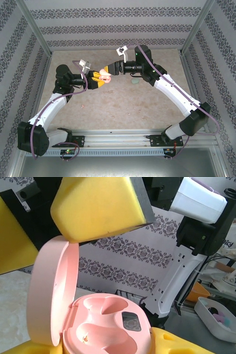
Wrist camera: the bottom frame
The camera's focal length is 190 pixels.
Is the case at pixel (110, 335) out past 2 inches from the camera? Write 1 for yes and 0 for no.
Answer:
1
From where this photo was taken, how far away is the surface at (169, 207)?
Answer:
Approximately 11.3 inches.
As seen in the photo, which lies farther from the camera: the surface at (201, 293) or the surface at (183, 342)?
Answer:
The surface at (201, 293).
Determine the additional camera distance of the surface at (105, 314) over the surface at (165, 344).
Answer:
Approximately 1.0 inches.
